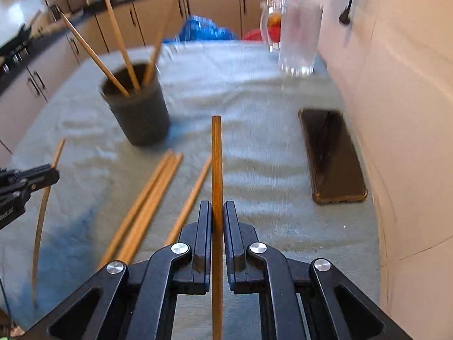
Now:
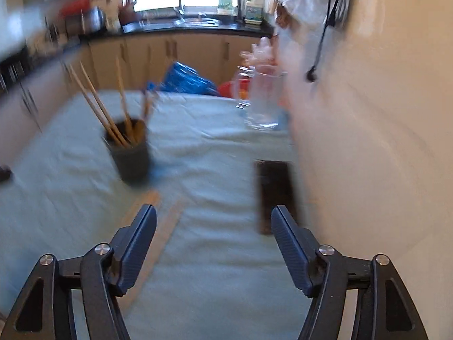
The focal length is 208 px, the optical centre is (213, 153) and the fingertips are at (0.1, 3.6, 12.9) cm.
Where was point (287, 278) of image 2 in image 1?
[350, 263]
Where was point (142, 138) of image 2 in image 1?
[148, 83]
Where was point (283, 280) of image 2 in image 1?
[344, 266]
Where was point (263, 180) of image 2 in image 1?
[308, 132]
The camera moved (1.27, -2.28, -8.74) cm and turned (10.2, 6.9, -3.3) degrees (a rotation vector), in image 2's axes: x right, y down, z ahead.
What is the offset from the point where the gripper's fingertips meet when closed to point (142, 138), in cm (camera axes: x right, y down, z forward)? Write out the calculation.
In image 1: (148, 83)
Lens distortion: too large to triangulate
Estimated depth ≈ 32.0 cm
Right of the camera ≈ -11.4 cm
Down from the camera ≈ -2.4 cm
Offset = (right, down, depth) - fingertips = (-11.4, -2.4, 32.0) - (0.1, 3.6, 12.9) = (-11.5, -6.0, 19.1) cm
Between the fingers? no
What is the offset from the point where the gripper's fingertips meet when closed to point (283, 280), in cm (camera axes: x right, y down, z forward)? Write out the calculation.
In image 1: (344, 266)
Lens distortion: noticeable, but triangulation still works here
Without the rotation = (344, 266) rotated by (-10.2, -6.9, 3.3) degrees = (317, 317)
Disparity in y = 317 - 280 = 37 px
Pixels from centre = 317 - 153 = 164 px
Depth = (focal length · move down - pixels from centre · move ahead) / disparity = (208 · (-2.28) - 164 · (-8.74)) / 37 = (-474.24 - (-1433.36)) / 37 = 959.12 / 37 = 25.9 cm
Right of the camera ≈ 10.6 cm
Down from the camera ≈ 19.2 cm
Offset = (right, down, depth) - fingertips = (10.6, 19.2, 25.9) - (0.1, 3.6, 12.9) = (10.5, 15.6, 13.0) cm
Between the fingers? no
